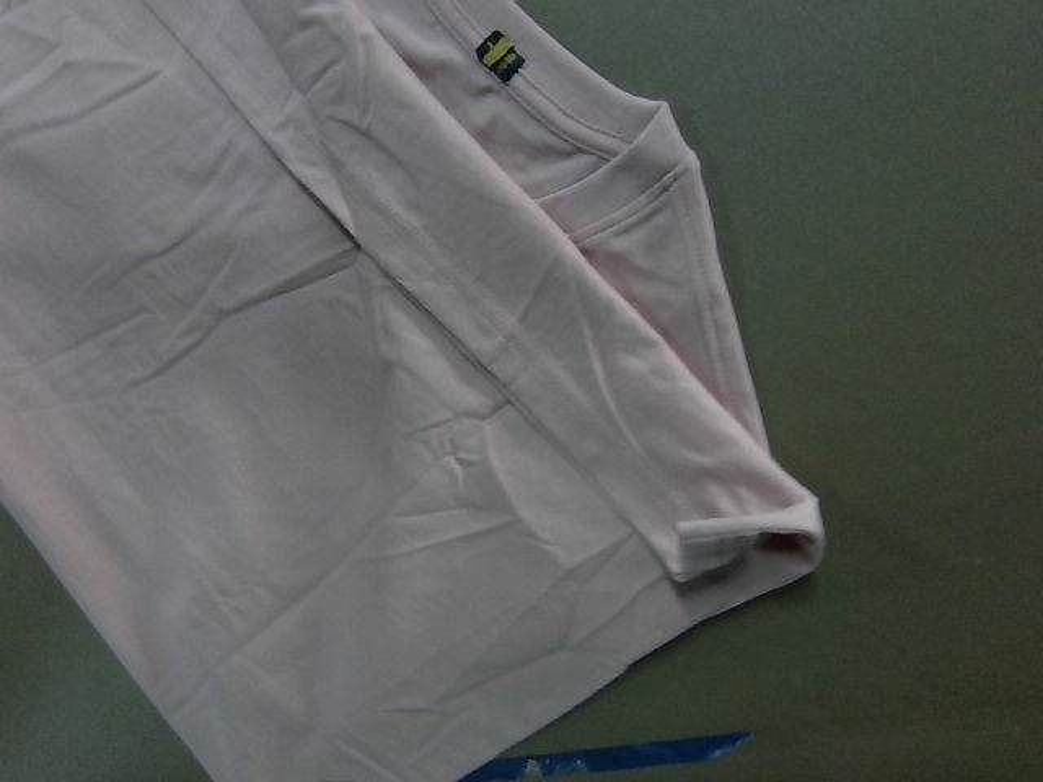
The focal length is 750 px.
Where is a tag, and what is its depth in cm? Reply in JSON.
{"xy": [497, 52], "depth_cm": 27.9}
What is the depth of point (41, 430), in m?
0.36
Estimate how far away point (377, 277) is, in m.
0.30
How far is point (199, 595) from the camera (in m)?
0.34
